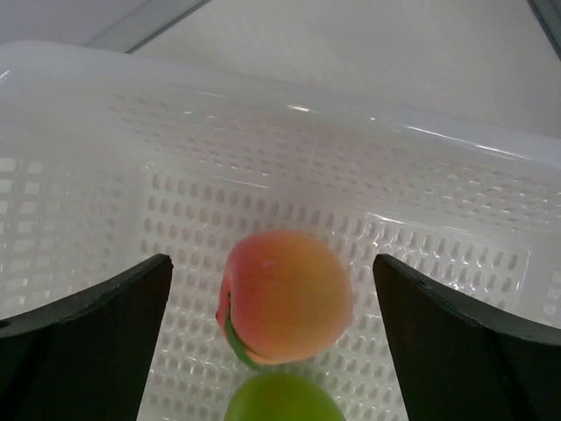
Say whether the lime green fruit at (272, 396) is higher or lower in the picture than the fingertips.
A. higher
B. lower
B
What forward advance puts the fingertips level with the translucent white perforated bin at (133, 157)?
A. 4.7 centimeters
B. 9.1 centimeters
B
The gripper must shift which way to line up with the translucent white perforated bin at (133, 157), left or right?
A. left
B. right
A
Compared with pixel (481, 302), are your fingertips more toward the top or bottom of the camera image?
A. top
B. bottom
A
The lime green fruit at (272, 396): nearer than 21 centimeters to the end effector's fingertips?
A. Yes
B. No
A
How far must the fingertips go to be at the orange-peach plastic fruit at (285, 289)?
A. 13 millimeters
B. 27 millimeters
B
